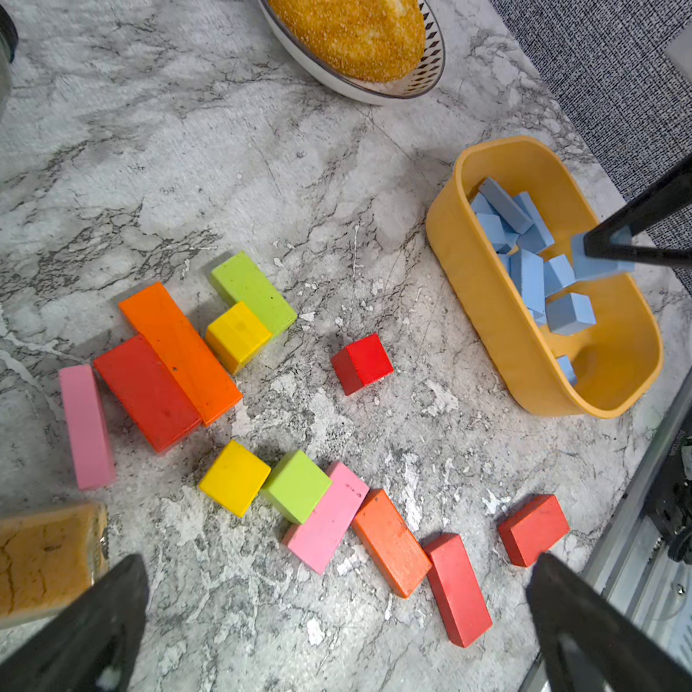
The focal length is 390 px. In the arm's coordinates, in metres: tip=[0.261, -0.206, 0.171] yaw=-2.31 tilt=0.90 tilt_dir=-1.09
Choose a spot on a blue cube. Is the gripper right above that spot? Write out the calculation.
Blue cube: pixel (571, 315)
Spot straight below the gripper: (227, 533)
Gap right in the picture: about 0.300 m
Gap up in the picture: about 0.173 m
Picture right, in the arm's axes = (cos(yaw), sin(yaw)) = (cos(-2.31), sin(-2.31)) = (-0.674, -0.739)
Picture up, in the arm's axes = (-sin(yaw), cos(yaw)) = (0.739, -0.674)
Move = gap right * picture right + gap up * picture up = 0.300 * (-0.674, -0.739) + 0.173 * (0.739, -0.674) = (-0.074, -0.338) m
Goal = tip + move = (0.261, -0.206) + (-0.074, -0.338) = (0.187, -0.544) m
Distance to move = sqrt((-0.074)^2 + (-0.338)^2) = 0.346 m
Lined up (within 0.02 m)? 0.346 >= 0.02, so no
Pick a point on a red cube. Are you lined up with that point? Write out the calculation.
Red cube: pixel (360, 364)
Spot straight below the gripper: (227, 533)
Gap right in the picture: about 0.075 m
Gap up in the picture: about 0.100 m
Picture right, in the arm's axes = (cos(yaw), sin(yaw)) = (cos(-2.31), sin(-2.31)) = (-0.674, -0.739)
Picture up, in the arm's axes = (-sin(yaw), cos(yaw)) = (0.739, -0.674)
Move = gap right * picture right + gap up * picture up = 0.075 * (-0.674, -0.739) + 0.100 * (0.739, -0.674) = (0.023, -0.123) m
Goal = tip + move = (0.261, -0.206) + (0.023, -0.123) = (0.284, -0.329) m
Distance to move = sqrt(0.023^2 + (-0.123)^2) = 0.125 m
Lined up (within 0.02 m)? 0.125 >= 0.02, so no
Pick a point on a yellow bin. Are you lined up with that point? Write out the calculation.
Yellow bin: pixel (614, 352)
Spot straight below the gripper: (227, 533)
Gap right in the picture: about 0.356 m
Gap up in the picture: about 0.147 m
Picture right, in the arm's axes = (cos(yaw), sin(yaw)) = (cos(-2.31), sin(-2.31)) = (-0.674, -0.739)
Picture up, in the arm's axes = (-sin(yaw), cos(yaw)) = (0.739, -0.674)
Move = gap right * picture right + gap up * picture up = 0.356 * (-0.674, -0.739) + 0.147 * (0.739, -0.674) = (-0.131, -0.362) m
Goal = tip + move = (0.261, -0.206) + (-0.131, -0.362) = (0.130, -0.568) m
Distance to move = sqrt((-0.131)^2 + (-0.362)^2) = 0.385 m
Lined up (within 0.02 m)? 0.385 >= 0.02, so no
